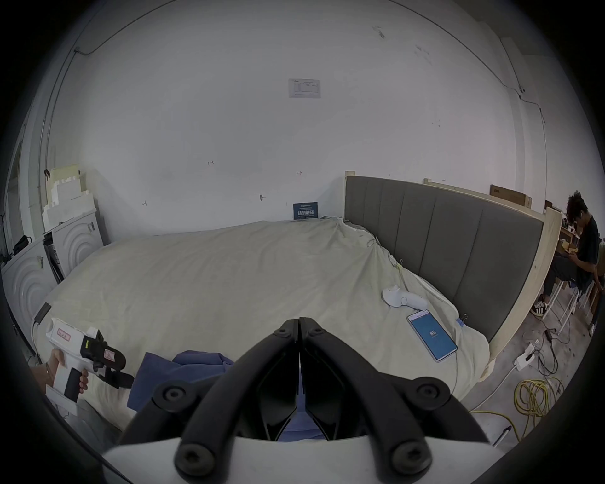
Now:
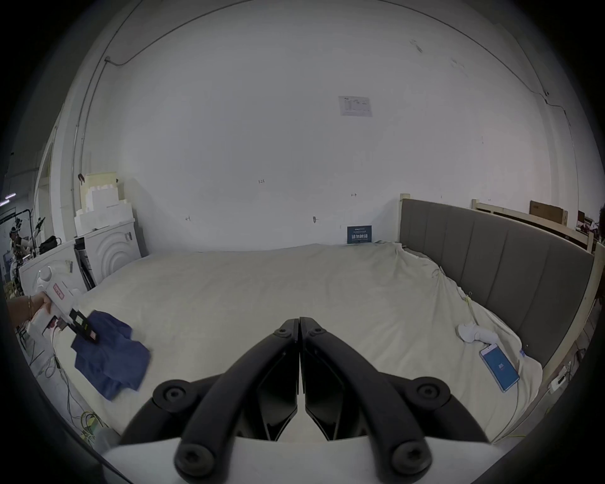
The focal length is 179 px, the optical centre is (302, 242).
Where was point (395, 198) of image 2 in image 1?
[340, 175]
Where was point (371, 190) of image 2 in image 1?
[316, 168]
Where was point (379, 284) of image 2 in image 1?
[311, 253]
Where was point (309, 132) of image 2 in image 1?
[257, 114]
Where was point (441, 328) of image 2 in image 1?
[365, 292]
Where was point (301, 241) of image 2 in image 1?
[249, 219]
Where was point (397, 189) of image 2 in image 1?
[342, 167]
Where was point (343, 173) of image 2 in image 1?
[289, 152]
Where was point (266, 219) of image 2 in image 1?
[215, 199]
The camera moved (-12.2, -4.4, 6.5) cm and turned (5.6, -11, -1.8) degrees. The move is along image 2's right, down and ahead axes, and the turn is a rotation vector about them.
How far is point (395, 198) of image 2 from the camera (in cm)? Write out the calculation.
In image 1: (340, 175)
Lens distortion: too large to triangulate
Depth by eye: about 112.3 cm
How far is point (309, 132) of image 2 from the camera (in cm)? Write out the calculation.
In image 1: (257, 114)
Lens distortion: too large to triangulate
Depth by eye: about 102.9 cm
